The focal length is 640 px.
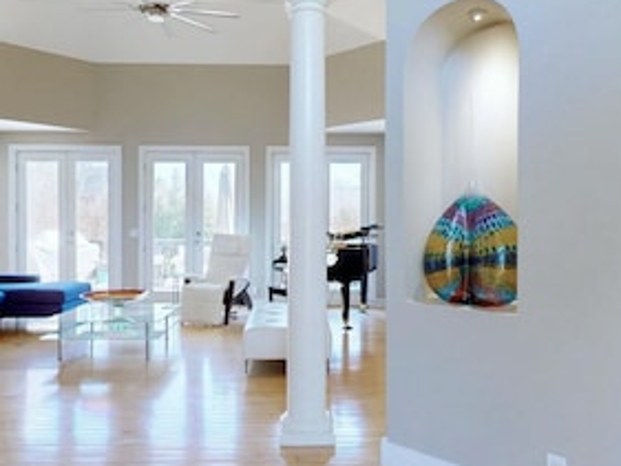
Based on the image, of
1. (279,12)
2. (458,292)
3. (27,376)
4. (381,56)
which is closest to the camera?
(458,292)

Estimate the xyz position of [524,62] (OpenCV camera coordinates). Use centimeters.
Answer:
(95, -76, 286)

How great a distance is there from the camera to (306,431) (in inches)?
148

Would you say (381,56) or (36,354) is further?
(381,56)

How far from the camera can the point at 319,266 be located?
3.82 meters

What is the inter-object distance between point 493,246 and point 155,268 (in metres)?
6.87

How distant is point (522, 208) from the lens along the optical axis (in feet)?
9.39

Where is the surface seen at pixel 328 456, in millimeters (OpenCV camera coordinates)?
(96, 1248, 3598)

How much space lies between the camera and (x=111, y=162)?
9.13 m

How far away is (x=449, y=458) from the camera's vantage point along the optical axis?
10.3 ft

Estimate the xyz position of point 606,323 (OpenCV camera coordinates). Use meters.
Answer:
(1.18, 0.36, 2.58)

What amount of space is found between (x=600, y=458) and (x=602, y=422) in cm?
15

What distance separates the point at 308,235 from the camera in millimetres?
3766

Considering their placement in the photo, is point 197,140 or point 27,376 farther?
point 197,140

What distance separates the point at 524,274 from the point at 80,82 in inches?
298

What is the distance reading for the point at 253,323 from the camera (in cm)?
558

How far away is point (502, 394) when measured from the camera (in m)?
2.91

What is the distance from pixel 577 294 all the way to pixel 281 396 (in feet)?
8.62

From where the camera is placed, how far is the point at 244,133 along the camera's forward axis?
361 inches

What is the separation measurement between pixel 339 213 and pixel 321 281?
18.4 feet

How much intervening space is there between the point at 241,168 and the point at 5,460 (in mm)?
6199

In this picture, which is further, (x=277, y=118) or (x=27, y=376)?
(x=277, y=118)

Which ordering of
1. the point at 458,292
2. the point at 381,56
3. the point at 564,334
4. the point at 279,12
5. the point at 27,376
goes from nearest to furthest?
the point at 564,334 → the point at 458,292 → the point at 27,376 → the point at 279,12 → the point at 381,56
